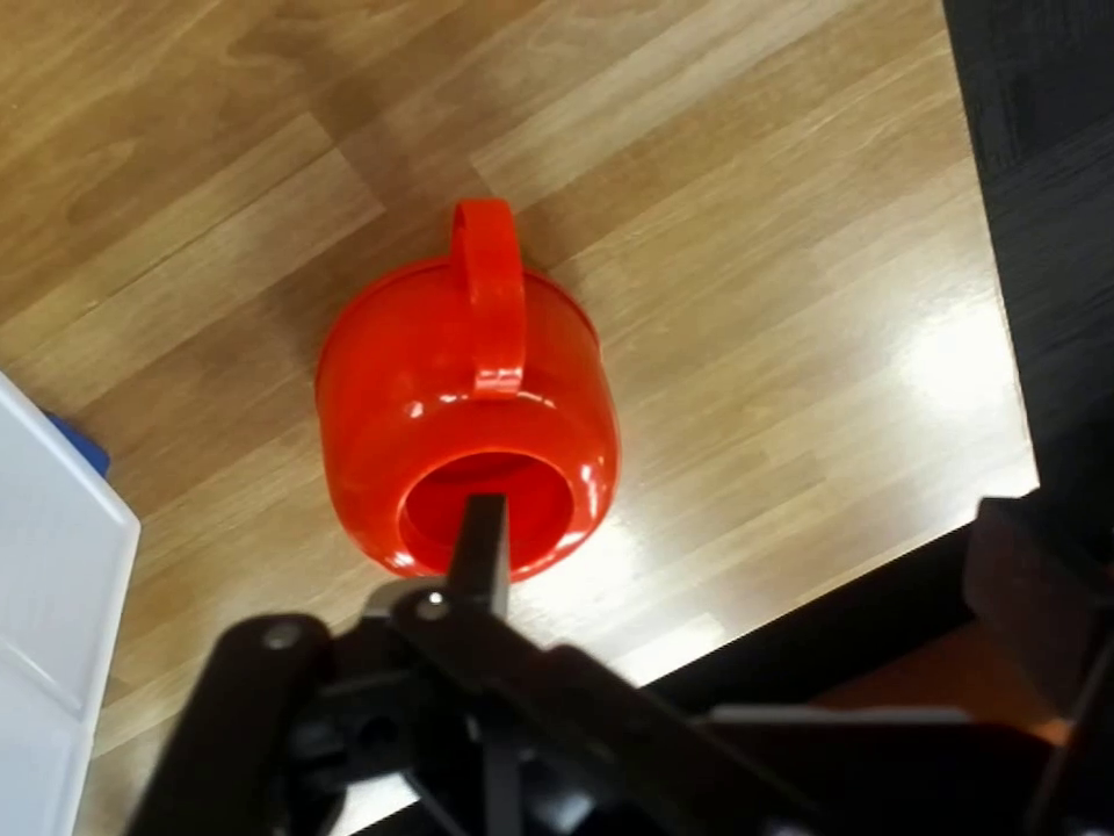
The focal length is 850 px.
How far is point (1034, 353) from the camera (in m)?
1.635
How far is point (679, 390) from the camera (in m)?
0.394
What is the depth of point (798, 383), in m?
0.405
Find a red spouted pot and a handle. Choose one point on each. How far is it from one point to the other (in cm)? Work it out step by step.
Red spouted pot: pixel (463, 393), depth: about 26.8 cm
Handle: pixel (484, 236), depth: about 25.1 cm
Offset across the image: about 4.6 cm
Depth offset = 26.8 - 25.1 = 1.7 cm
Total distance = sqrt(offset across the image^2 + depth offset^2) = sqrt(4.6^2 + 1.7^2) = 4.9 cm
